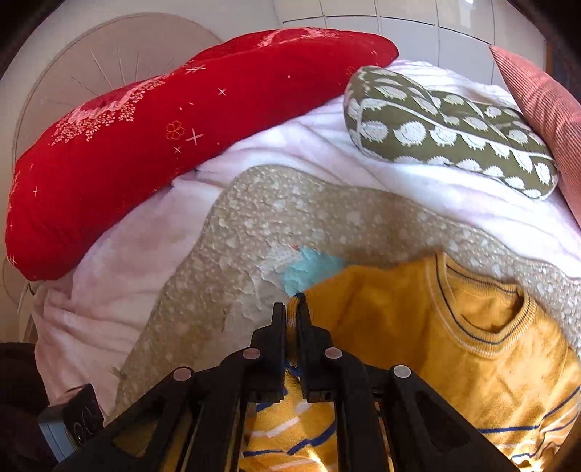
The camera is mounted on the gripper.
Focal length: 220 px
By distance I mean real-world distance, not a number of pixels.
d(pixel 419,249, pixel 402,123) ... 160 millimeters
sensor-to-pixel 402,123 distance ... 221 millimeters
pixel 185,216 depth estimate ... 328 millimeters
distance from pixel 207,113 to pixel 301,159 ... 175 millimeters
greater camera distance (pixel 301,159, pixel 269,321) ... pixel 301,159
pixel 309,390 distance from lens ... 62 millimeters
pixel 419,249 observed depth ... 203 millimeters
